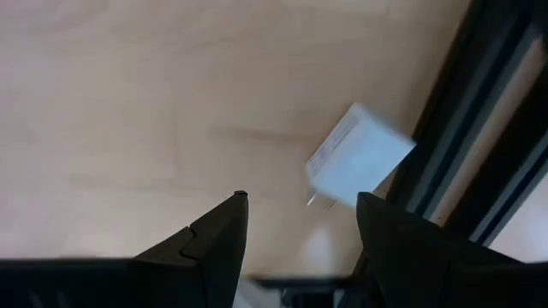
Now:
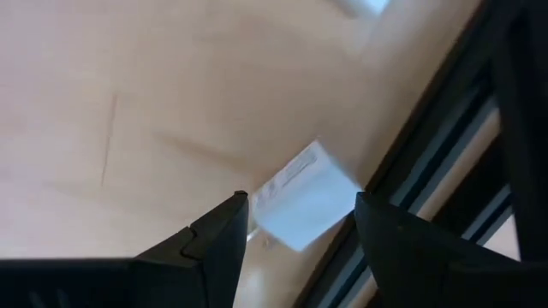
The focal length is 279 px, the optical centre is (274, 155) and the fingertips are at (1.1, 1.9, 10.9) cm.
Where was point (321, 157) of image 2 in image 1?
[363, 118]
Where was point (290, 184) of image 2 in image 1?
[338, 148]
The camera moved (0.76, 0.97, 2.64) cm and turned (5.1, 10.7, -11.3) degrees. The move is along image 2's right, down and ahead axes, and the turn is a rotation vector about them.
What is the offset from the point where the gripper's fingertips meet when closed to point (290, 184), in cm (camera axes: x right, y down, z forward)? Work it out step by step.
Same point in image 1: (338, 148)
Lens distortion: too large to triangulate
Depth ≈ 13.5 cm
Right of the camera = (x - centre x) * depth / focal length = (290 - 274) * 13.5 / 279 = 0.8 cm
Down from the camera = (y - centre y) * depth / focal length = (184 - 155) * 13.5 / 279 = 1.4 cm
Offset = (right, down, depth) - fingertips = (0.8, 1.4, 13.5) - (1.1, 1.9, 10.9) = (-0.3, -0.5, 2.6) cm
Would closing now pinch that exact spot? no
